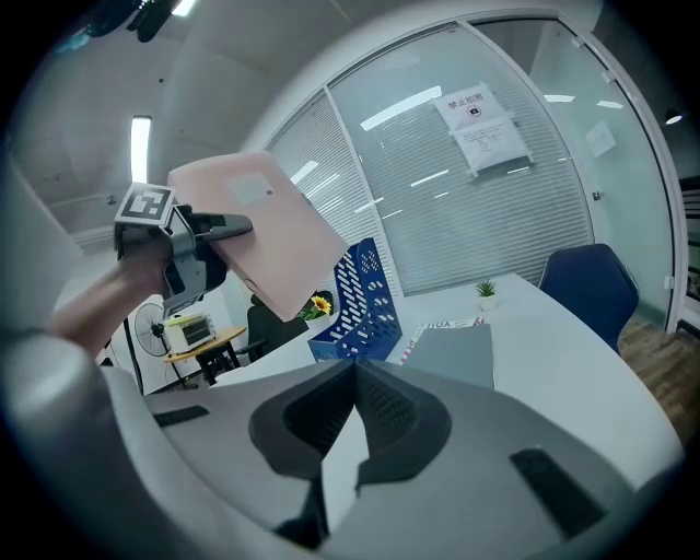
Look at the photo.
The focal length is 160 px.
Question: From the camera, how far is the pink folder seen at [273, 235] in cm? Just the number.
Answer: 27.1

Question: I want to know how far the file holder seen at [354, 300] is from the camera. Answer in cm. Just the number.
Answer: 45.1

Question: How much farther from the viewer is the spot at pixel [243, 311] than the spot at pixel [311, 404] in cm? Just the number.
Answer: 202.4

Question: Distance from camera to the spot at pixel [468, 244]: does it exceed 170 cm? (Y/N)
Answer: N.

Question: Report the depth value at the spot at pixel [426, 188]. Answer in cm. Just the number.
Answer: 73.4

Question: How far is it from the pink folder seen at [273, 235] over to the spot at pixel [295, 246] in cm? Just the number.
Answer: 4.4

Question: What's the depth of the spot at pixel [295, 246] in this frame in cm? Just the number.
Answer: 29.6

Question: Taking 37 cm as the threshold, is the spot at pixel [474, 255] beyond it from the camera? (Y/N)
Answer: Y.

